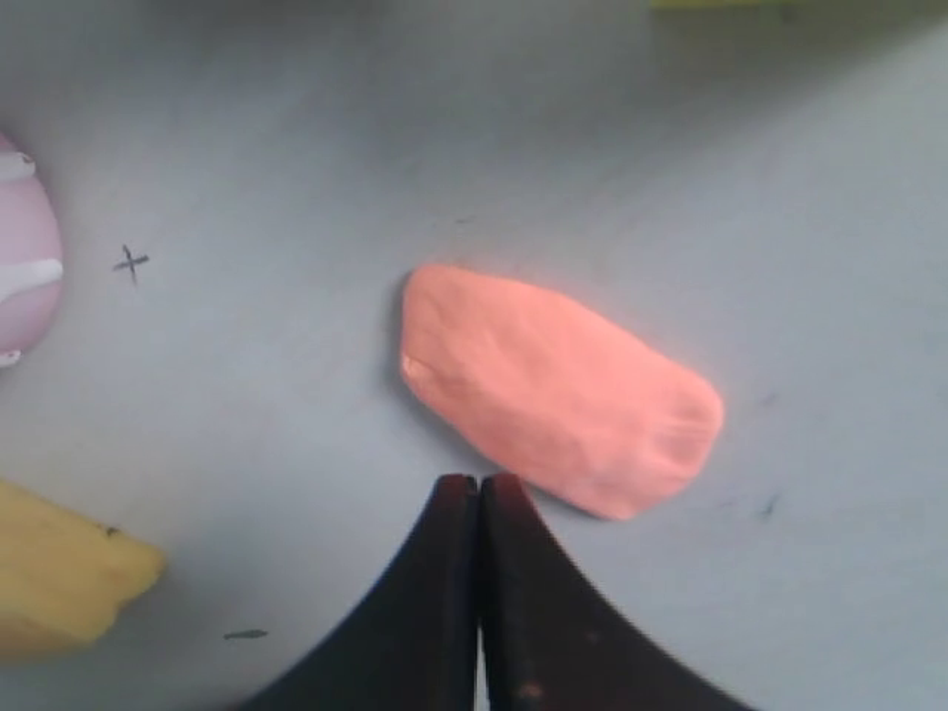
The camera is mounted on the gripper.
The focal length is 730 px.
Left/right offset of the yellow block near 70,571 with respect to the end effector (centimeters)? 10.2 cm left
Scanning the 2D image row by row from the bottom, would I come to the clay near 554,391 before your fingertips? no
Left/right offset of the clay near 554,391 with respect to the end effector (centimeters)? 1.6 cm right
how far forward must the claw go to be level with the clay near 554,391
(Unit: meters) 0.037 m
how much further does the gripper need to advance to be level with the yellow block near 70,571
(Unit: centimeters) 5.4 cm
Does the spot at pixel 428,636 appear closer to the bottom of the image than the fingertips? yes
